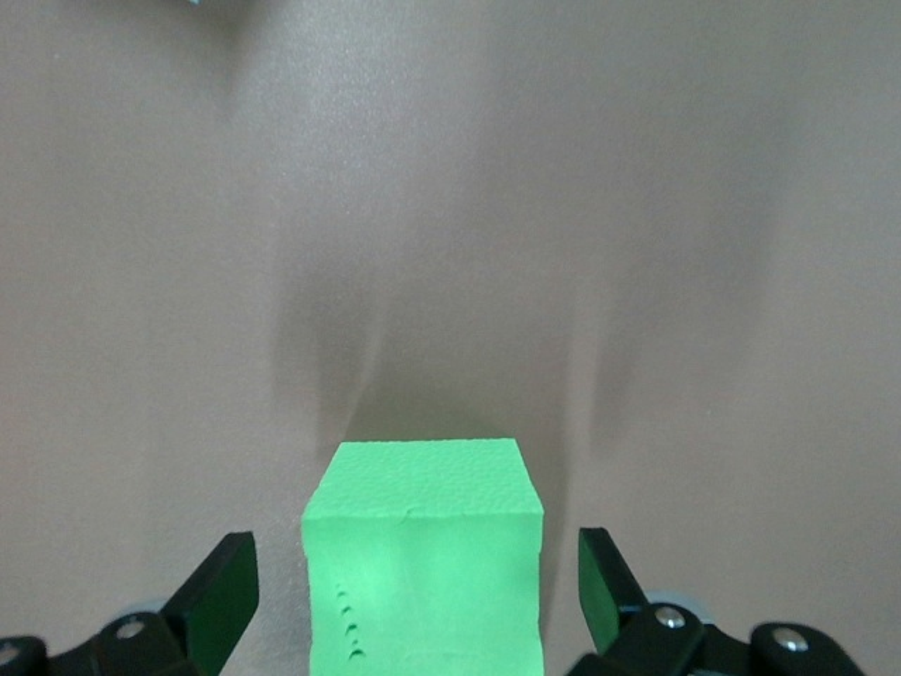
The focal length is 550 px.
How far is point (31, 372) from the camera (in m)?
0.183
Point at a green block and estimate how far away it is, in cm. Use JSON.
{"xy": [420, 531], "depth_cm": 13.2}
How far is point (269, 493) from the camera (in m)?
0.188
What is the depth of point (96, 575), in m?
0.190
